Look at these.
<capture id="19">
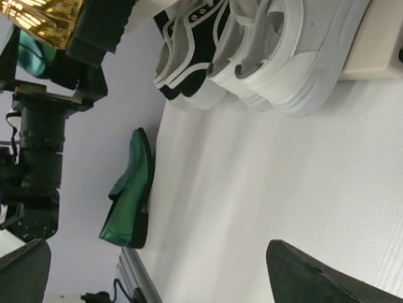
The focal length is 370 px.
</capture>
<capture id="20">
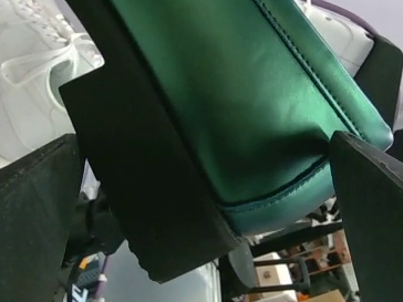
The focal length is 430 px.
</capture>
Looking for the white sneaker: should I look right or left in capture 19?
right
